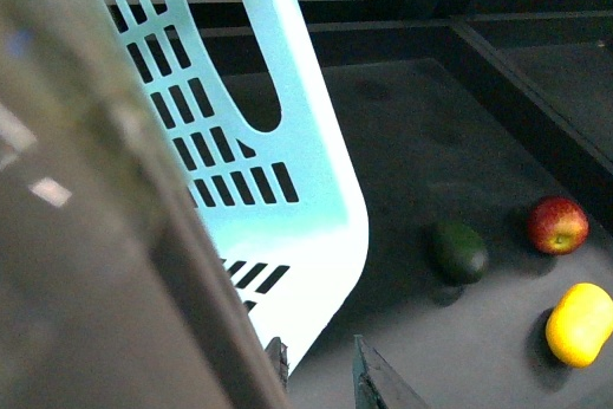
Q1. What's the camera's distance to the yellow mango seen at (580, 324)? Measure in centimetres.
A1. Along the camera's viewing axis, the yellow mango seen at (580, 324) is 54.0 centimetres out.

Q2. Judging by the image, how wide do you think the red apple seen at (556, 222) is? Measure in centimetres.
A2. The physical width of the red apple seen at (556, 222) comes out to 7.7 centimetres.

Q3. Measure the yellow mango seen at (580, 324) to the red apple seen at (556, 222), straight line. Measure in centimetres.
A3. The distance of the yellow mango seen at (580, 324) from the red apple seen at (556, 222) is about 14.7 centimetres.

